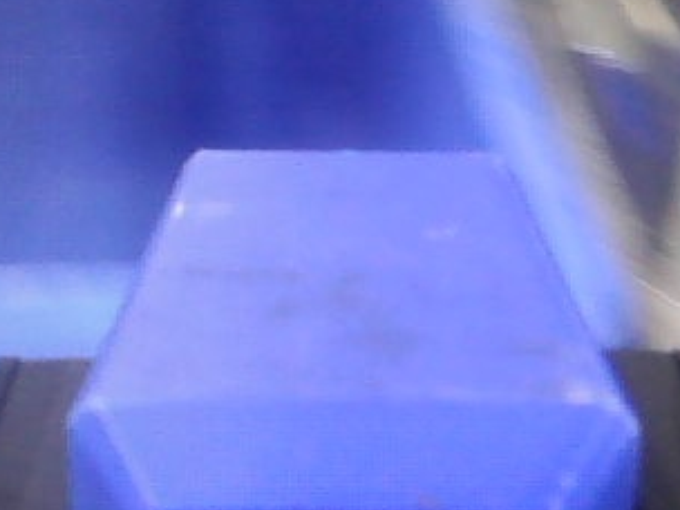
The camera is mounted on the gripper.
Guess how far the spot at pixel [256, 419] is from the lens. In millimeters, please.
Answer:
76 millimetres.
How far away from the viewer does the spot at pixel [361, 175] sit? In millimeters, please.
Answer:
114 millimetres.
Camera distance of the spot at pixel [423, 423]? In millimeters, please.
Answer:
76 millimetres.
